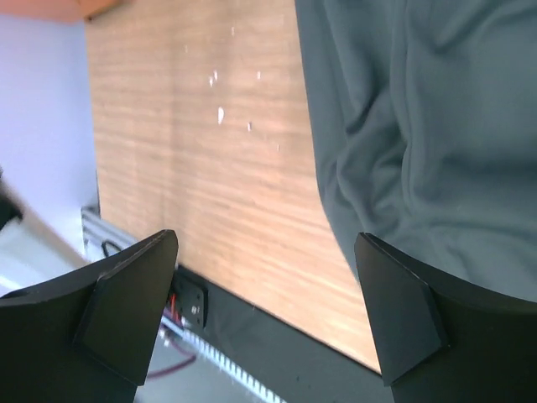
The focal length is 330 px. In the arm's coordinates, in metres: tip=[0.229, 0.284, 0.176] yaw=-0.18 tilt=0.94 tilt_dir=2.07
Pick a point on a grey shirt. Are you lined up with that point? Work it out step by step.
Grey shirt: at (429, 126)
Spot straight below the gripper: (388, 196)
Error right in the picture ≈ 0.027 m
Error up in the picture ≈ 0.055 m
Picture right, in the arm's axes = (cos(yaw), sin(yaw)) = (cos(-0.18), sin(-0.18)) = (0.984, -0.179)
Picture up, in the arm's axes = (-sin(yaw), cos(yaw)) = (0.179, 0.984)
Move = error right × picture right + error up × picture up = 0.027 × (0.984, -0.179) + 0.055 × (0.179, 0.984) = (0.036, 0.049) m
Target = tip + move = (0.229, 0.284) + (0.036, 0.049) = (0.265, 0.333) m
Distance to move = √(0.036² + 0.049²) = 0.061 m
Lined up (within 0.02 m)? 0.061 ≥ 0.02, so no
